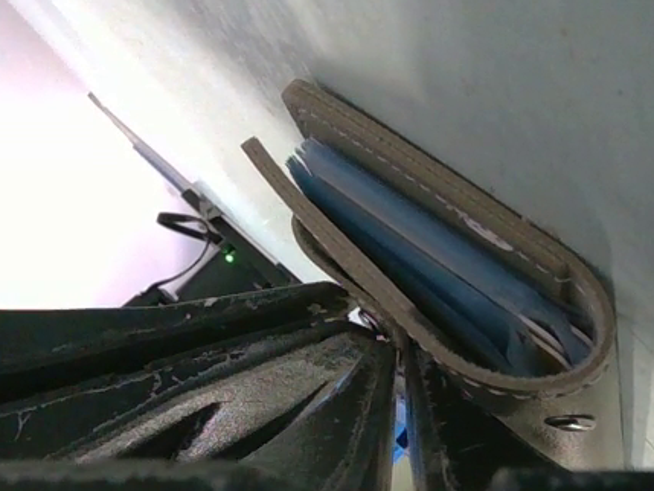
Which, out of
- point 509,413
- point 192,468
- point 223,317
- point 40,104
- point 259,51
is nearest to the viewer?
point 192,468

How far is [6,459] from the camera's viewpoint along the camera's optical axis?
0.389 ft

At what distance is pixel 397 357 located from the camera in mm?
130

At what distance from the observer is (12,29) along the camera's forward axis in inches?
25.79

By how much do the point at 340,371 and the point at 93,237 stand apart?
745 millimetres

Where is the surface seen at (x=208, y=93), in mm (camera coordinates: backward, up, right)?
(-192, 43, -33)

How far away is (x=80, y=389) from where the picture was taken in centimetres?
13.1

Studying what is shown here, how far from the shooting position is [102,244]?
2.699ft

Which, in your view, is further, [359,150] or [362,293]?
[362,293]

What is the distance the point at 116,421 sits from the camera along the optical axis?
4.87 inches

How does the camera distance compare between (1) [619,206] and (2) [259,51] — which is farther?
(2) [259,51]

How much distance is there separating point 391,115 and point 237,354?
0.214ft

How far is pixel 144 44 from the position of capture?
0.217 meters

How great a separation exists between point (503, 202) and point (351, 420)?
0.125 feet

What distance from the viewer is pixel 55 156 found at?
29.01 inches

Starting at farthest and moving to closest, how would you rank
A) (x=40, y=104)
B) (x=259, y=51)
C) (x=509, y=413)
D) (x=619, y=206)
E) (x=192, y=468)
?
1. (x=40, y=104)
2. (x=259, y=51)
3. (x=509, y=413)
4. (x=619, y=206)
5. (x=192, y=468)

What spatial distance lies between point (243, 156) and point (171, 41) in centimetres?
5.7

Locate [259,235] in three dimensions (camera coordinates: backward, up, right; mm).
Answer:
(-431, 6, -41)

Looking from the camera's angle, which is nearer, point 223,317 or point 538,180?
point 538,180

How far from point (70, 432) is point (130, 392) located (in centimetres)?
1.2

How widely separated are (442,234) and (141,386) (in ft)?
0.229

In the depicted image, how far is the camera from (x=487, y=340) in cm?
9.8

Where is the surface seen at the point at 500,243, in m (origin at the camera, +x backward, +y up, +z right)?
(-0.083, 0.000, 0.023)
